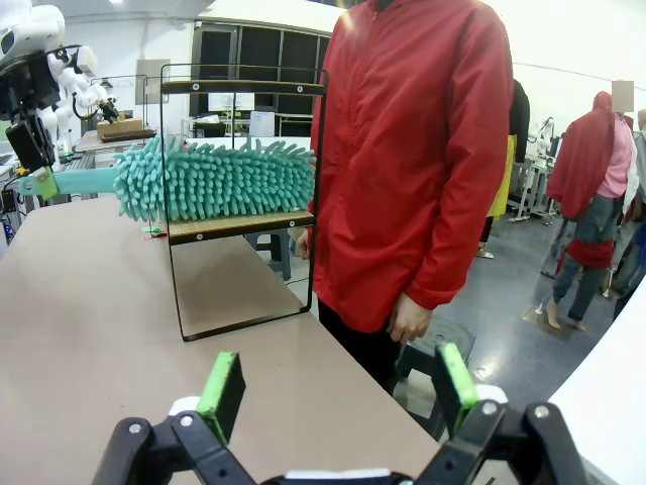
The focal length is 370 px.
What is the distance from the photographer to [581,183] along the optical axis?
1.697m

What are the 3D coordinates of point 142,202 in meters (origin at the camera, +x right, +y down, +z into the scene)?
(-0.224, -0.064, 0.410)

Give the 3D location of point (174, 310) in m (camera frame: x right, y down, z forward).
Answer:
(-0.240, 0.091, 0.545)

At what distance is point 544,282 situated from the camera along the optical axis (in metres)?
2.567

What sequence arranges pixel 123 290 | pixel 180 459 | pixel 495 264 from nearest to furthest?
pixel 180 459 < pixel 123 290 < pixel 495 264

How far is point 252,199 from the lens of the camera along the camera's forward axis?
48.5 centimetres

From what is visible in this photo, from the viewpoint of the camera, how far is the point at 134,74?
5029 mm

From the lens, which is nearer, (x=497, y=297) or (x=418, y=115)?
(x=418, y=115)

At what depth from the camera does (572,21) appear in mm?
3745

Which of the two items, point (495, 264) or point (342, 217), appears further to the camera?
point (495, 264)

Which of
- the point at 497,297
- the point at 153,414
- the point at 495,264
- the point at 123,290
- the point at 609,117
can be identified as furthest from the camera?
the point at 495,264

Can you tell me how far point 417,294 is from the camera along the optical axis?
0.566 meters

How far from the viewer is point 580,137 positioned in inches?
64.89

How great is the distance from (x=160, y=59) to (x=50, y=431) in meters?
6.498

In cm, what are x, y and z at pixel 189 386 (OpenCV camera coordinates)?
(-16.6, 16.3, 40.7)

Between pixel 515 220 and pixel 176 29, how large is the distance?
19.849 feet

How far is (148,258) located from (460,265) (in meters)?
0.598

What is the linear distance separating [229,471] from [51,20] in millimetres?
491

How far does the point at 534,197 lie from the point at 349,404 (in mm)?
4761

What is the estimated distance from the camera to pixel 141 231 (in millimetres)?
808

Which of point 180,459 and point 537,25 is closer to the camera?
point 180,459

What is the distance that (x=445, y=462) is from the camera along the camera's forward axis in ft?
0.240

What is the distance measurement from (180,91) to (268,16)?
654.9 centimetres
